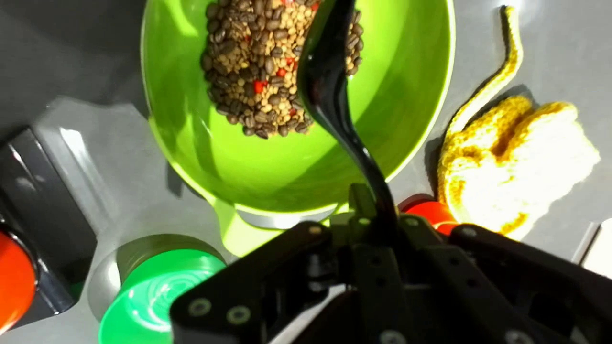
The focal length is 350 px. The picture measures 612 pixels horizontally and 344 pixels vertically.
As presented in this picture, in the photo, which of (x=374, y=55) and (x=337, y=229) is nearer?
(x=337, y=229)

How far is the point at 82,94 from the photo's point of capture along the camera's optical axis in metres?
0.24

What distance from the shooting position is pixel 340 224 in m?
0.14

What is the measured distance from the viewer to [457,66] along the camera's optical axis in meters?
0.33

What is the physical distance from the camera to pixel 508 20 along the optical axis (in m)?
0.32

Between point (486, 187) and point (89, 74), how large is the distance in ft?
1.12

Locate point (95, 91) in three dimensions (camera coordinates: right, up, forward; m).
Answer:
(-0.146, 0.056, 0.244)

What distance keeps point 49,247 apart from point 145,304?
85 mm

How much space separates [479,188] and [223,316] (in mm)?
310

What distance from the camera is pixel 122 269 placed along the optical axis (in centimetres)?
30.3

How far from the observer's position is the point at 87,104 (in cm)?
24.6

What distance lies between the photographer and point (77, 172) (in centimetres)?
26.2

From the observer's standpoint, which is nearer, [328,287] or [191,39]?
[328,287]

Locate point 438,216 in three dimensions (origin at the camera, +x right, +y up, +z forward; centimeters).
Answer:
(13.1, -4.4, 35.0)

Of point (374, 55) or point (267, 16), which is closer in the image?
point (267, 16)

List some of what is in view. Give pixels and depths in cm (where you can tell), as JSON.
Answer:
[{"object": "small brown beans", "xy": [234, 102], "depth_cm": 26.1}, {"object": "round lime-green bowl", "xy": [267, 172], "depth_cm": 27.5}, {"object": "glossy black spoon", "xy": [330, 93]}]

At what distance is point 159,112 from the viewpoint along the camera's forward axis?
19.7 cm

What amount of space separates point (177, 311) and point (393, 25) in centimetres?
23.8
